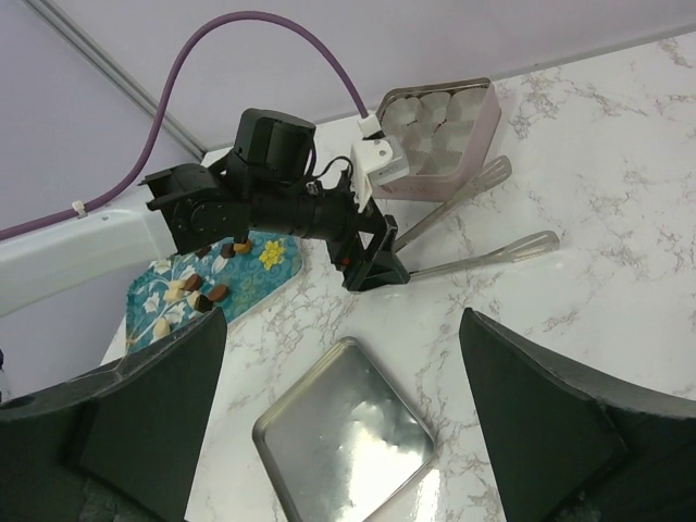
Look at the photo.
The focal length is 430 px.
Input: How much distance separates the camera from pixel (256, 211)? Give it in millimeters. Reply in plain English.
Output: Pixel (256, 211) sits 414 mm from the camera.
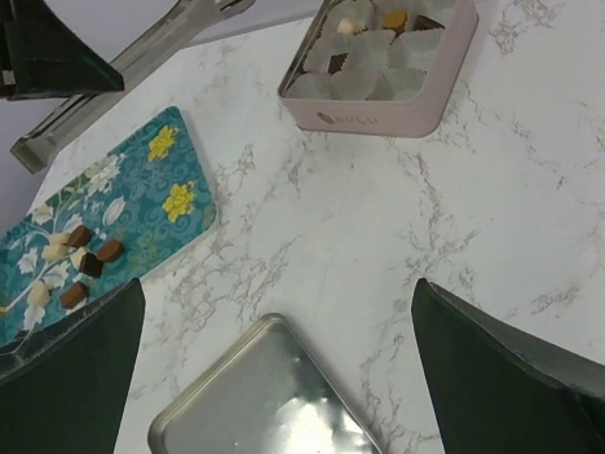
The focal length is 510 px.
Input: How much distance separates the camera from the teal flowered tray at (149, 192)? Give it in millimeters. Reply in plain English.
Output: The teal flowered tray at (149, 192) sits 693 mm from the camera.
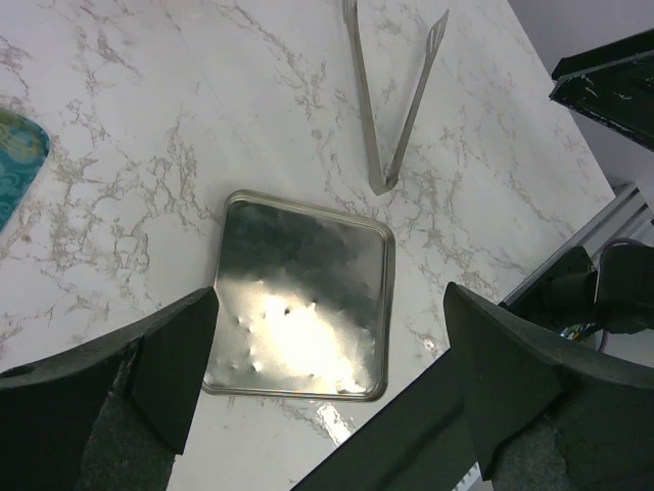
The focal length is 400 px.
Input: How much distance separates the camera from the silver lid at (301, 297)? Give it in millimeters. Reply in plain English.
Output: The silver lid at (301, 297) sits 392 mm from the camera.
